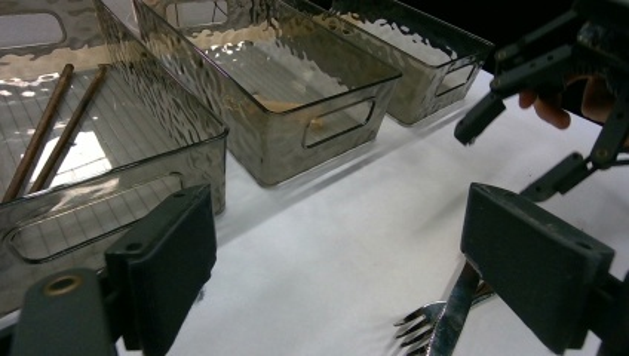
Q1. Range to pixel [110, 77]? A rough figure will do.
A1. 0.34 meters

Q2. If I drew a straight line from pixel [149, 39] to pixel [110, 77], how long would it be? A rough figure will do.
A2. 0.06 meters

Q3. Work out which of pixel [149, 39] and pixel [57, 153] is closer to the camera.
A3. Pixel [57, 153]

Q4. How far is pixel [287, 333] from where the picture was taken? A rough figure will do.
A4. 0.19 meters

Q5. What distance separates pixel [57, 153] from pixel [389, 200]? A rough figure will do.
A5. 0.28 meters

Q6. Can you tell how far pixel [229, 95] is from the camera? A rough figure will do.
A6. 0.25 meters

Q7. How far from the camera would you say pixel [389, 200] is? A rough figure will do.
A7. 0.29 meters

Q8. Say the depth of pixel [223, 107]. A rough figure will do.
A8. 0.27 meters

